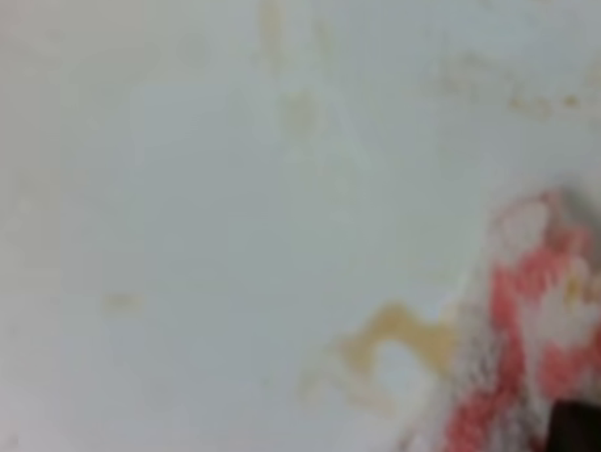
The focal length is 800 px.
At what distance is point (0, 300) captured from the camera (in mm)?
125

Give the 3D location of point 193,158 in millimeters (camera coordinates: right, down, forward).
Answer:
(-16, -10, 122)

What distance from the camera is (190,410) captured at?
12.6 centimetres

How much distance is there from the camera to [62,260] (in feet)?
0.407

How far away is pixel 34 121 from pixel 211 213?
0.030 metres

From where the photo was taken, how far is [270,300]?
0.407 feet

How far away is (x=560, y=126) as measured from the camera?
122 millimetres

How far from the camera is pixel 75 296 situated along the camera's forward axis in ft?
0.408

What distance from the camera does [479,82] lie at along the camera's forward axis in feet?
0.396

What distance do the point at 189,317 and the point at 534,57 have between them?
65 millimetres

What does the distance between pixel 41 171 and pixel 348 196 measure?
0.047m

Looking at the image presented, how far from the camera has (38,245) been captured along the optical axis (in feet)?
0.406

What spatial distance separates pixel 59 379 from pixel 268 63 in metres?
0.059

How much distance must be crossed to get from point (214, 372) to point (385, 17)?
0.197 feet

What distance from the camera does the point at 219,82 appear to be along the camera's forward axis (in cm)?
12.1

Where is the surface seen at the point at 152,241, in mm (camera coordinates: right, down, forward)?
(-23, 2, 123)

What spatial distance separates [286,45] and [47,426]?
0.231 feet

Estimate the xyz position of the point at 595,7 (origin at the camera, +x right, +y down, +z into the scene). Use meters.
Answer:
(0.043, -0.032, 0.119)
